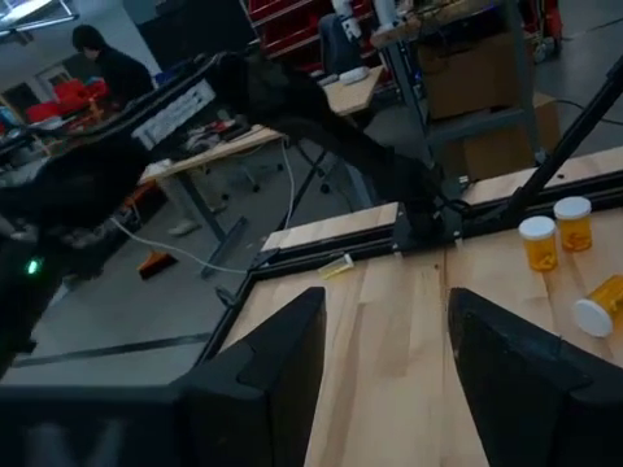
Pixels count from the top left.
Looking through the camera, the point at 592,254 is about 0.54 m away.
The point at 605,354 sits 0.42 m from the camera.
In terms of distance to the camera, between the point at 556,31 and the point at 361,208 the larger belongs to the point at 556,31.
